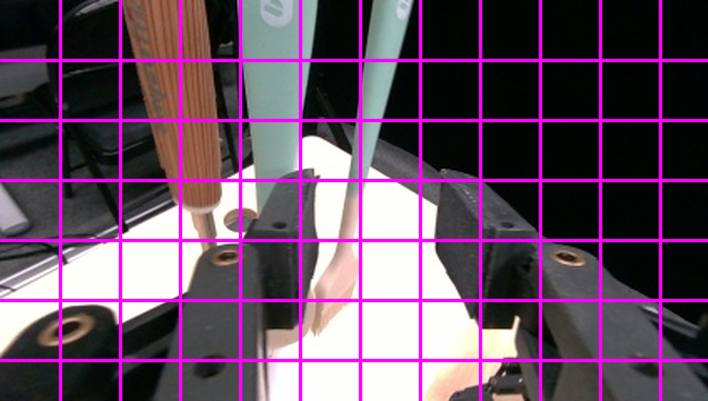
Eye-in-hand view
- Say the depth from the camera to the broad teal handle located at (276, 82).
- About 93 mm
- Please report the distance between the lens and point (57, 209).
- About 1243 mm
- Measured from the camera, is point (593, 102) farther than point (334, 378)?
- Yes
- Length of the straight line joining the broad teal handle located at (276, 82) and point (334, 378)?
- About 357 mm
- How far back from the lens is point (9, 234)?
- About 1130 mm
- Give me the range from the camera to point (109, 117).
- About 976 mm
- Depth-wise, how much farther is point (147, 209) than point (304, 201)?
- About 1256 mm
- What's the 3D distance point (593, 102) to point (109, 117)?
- About 1335 mm
